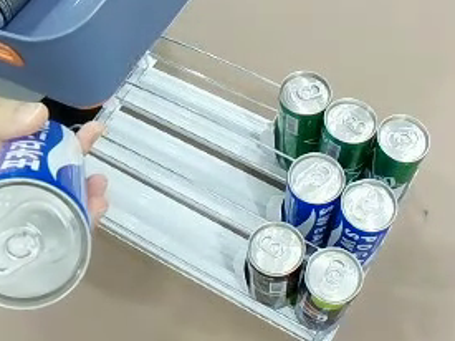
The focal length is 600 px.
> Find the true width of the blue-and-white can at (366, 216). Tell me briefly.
Best guess: 2 inches.
